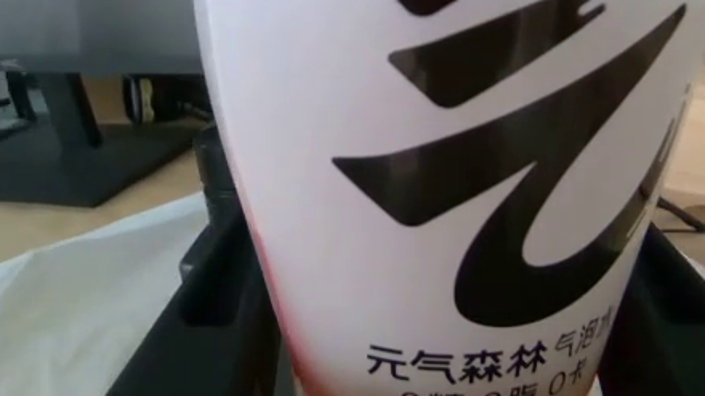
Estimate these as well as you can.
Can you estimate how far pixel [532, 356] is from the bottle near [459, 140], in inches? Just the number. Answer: 1.5
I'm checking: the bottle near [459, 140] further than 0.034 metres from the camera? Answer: yes
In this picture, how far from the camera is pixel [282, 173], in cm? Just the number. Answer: 6.5
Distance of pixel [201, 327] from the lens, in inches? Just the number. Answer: 3.2
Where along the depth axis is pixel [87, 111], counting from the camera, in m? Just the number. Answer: 0.561
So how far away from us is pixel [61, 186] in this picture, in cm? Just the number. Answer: 49.1
